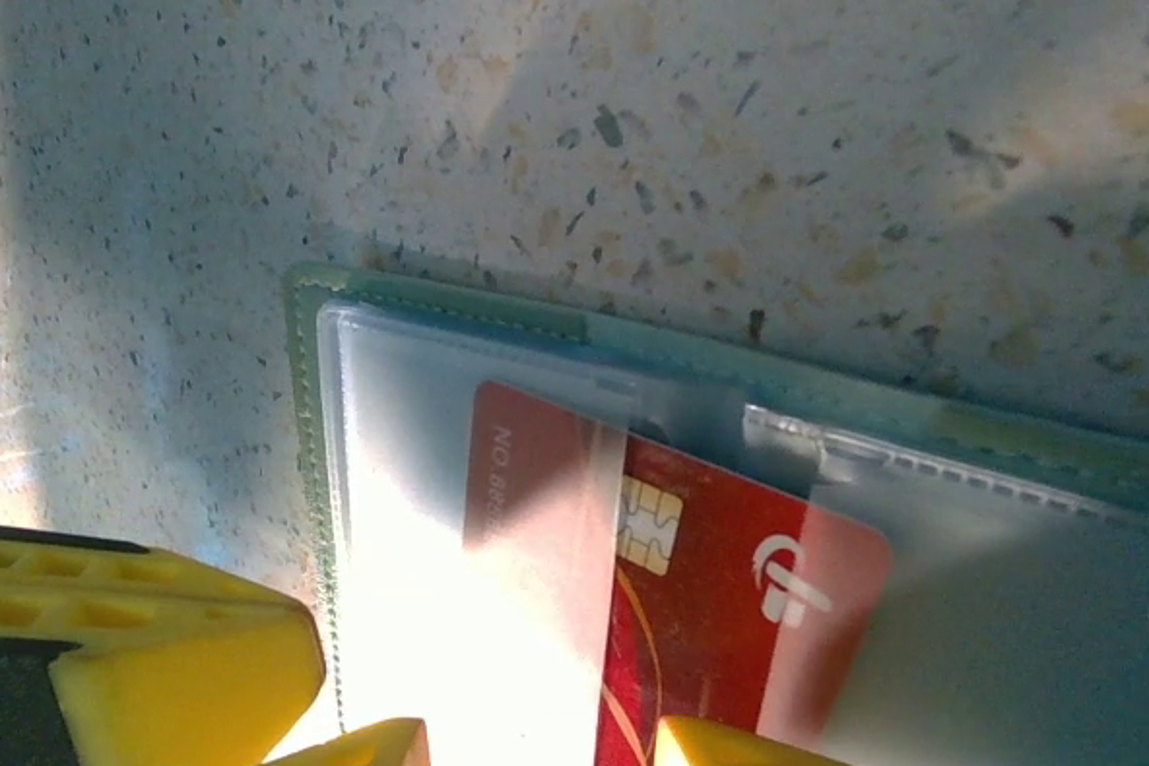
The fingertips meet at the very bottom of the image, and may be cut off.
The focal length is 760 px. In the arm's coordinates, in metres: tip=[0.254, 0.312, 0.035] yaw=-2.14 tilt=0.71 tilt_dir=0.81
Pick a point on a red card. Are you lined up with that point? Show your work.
Red card: pixel (722, 660)
Going straight down, the gripper lands at: (623, 688)
Offset right in the image ≈ 0.015 m
Offset up in the image ≈ 0.011 m
Image right, in the arm's axes = (cos(yaw), sin(yaw)) = (cos(-2.14), sin(-2.14)) = (-0.539, -0.842)
Image up, in the arm's axes = (-sin(yaw), cos(yaw)) = (0.842, -0.539)
Move = offset right × image right + offset up × image up = 0.015 × (-0.539, -0.842) + 0.011 × (0.842, -0.539) = (0.001, -0.019) m
New position = tip + move = (0.254, 0.312) + (0.001, -0.019) = (0.255, 0.293) m
Length of the move = √(0.001² + (-0.019)²) = 0.019 m
Lined up (within 0.02 m)? 0.019 < 0.02, so yes
